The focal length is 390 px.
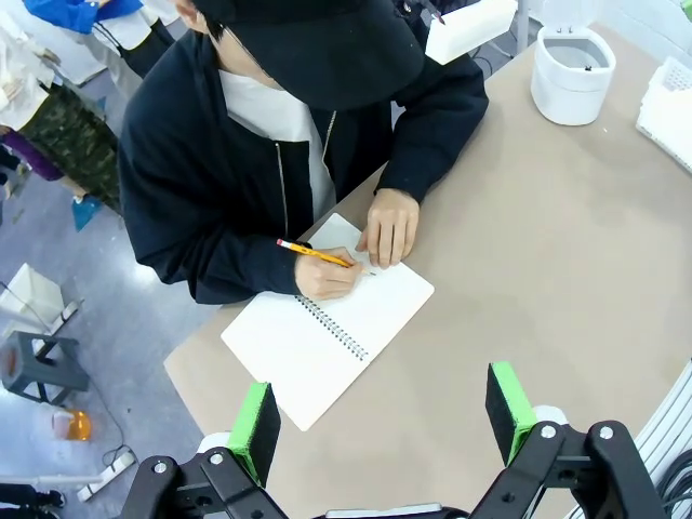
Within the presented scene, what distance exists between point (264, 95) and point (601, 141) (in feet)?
1.871

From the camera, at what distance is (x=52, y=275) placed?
1971 millimetres

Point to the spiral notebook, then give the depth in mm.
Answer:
[290, 348], 572 mm

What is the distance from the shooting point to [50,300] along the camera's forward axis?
1.730 meters

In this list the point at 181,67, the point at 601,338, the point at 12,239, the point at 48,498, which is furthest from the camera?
the point at 12,239

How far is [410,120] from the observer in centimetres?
59.7

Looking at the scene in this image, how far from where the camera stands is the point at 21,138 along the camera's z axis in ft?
4.325

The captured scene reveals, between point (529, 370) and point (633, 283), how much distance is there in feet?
0.709

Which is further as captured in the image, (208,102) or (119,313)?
(119,313)

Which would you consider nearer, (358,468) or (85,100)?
(358,468)

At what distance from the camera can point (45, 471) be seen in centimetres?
151.6

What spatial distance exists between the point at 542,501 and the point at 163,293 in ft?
5.614

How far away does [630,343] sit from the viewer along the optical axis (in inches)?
17.75

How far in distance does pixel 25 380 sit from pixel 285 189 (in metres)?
1.682

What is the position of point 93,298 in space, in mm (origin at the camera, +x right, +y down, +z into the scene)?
(-1351, 184, 1800)

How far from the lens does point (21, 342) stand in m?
1.353

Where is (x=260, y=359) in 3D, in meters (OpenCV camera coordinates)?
(-0.129, 0.145, 0.577)

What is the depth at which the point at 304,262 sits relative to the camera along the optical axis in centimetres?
53.5
